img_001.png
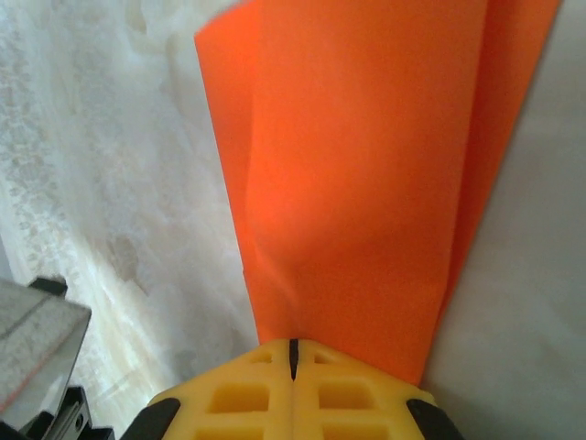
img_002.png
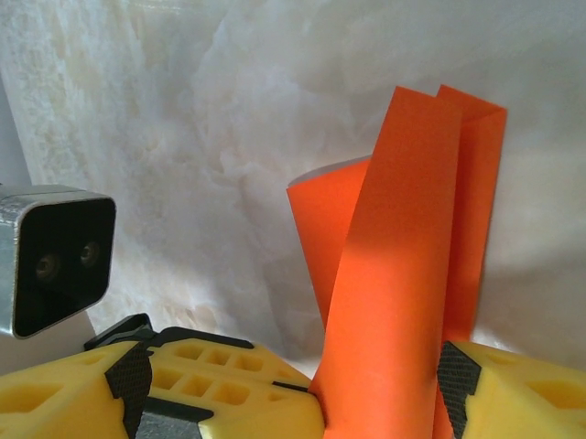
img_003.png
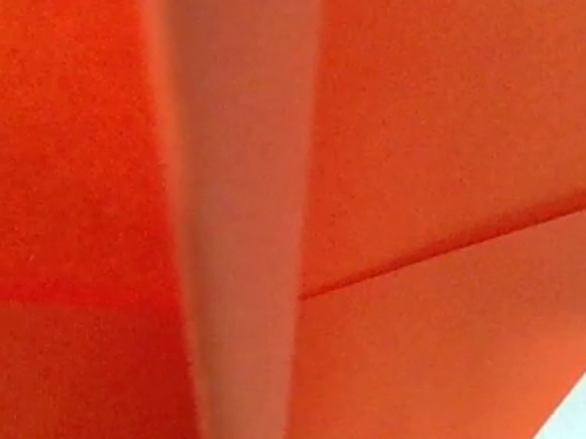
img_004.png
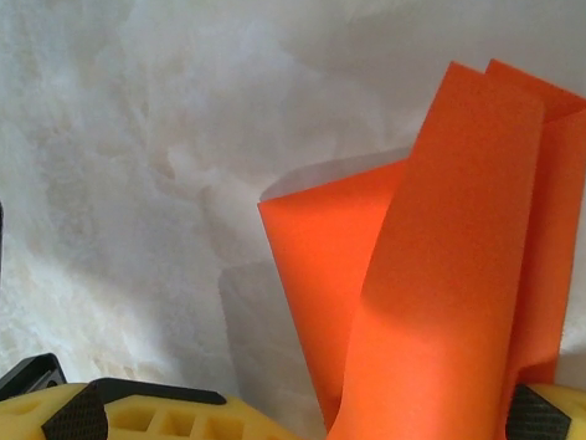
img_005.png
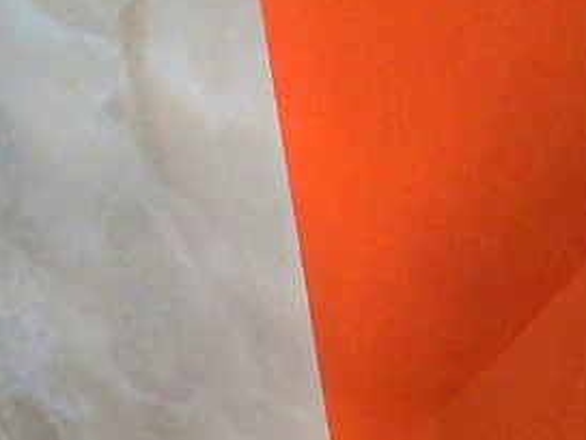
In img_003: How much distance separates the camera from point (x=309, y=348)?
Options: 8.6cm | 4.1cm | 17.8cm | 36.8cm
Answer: 8.6cm
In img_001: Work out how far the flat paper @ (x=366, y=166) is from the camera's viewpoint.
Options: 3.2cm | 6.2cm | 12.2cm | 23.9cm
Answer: 6.2cm
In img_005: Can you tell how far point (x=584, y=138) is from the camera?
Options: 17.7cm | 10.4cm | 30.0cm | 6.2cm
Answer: 6.2cm
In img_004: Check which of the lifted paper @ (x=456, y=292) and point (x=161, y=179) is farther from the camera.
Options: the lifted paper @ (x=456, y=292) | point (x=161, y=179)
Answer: point (x=161, y=179)
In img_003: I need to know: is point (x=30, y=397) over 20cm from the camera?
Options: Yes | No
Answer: No
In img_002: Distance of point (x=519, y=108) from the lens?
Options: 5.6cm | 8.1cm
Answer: 8.1cm
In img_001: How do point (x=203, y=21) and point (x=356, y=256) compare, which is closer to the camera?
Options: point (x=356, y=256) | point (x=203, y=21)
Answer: point (x=356, y=256)
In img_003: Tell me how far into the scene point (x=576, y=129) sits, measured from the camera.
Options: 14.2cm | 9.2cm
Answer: 9.2cm
